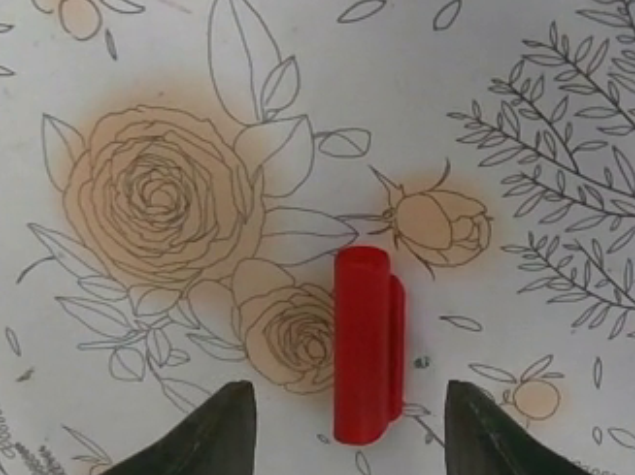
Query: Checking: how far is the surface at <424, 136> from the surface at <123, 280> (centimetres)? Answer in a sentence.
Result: The surface at <424, 136> and the surface at <123, 280> sit about 7.2cm from each other.
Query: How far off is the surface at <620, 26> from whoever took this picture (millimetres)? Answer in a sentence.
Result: The estimated depth of the surface at <620, 26> from the camera is 132mm.
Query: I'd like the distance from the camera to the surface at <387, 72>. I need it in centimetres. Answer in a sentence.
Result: The surface at <387, 72> sits 14.2cm from the camera.
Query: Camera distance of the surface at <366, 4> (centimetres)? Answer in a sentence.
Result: In this image, the depth of the surface at <366, 4> is roughly 13.8cm.
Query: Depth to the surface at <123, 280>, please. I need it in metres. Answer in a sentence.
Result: In this image, the depth of the surface at <123, 280> is roughly 0.167m.
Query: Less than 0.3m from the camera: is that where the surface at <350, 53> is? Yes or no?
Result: yes
